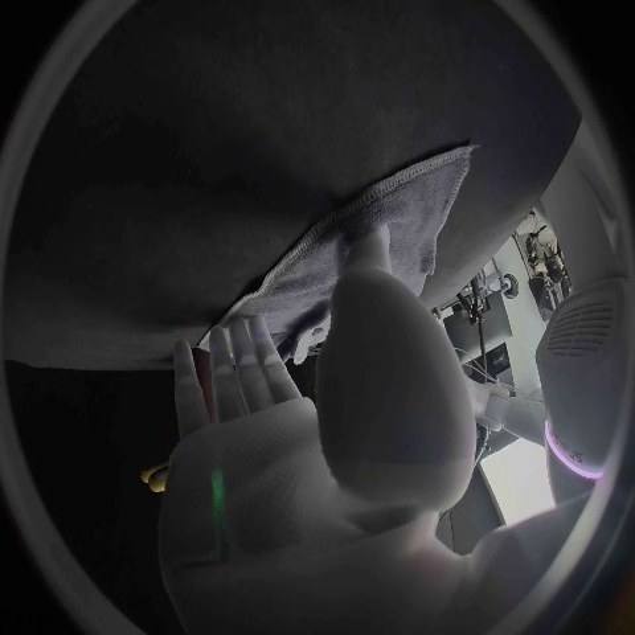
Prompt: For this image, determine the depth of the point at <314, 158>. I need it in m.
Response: 0.063 m.

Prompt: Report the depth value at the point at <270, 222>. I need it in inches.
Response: 3.5 in.

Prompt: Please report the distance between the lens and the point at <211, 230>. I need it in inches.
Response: 3.2 in.

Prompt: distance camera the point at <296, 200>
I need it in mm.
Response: 82 mm.

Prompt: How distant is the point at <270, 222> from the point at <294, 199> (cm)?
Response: 1.7 cm.

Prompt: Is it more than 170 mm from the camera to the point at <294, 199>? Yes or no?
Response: No.

